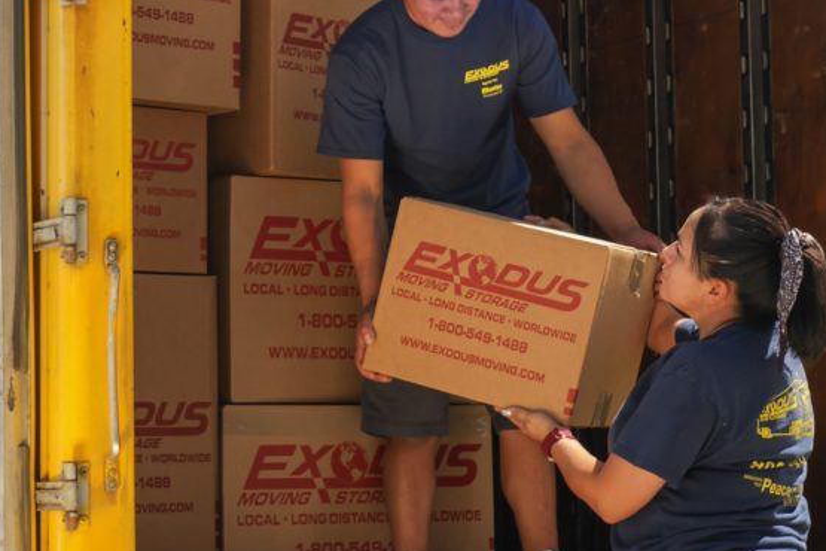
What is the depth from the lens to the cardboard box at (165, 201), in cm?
457.8
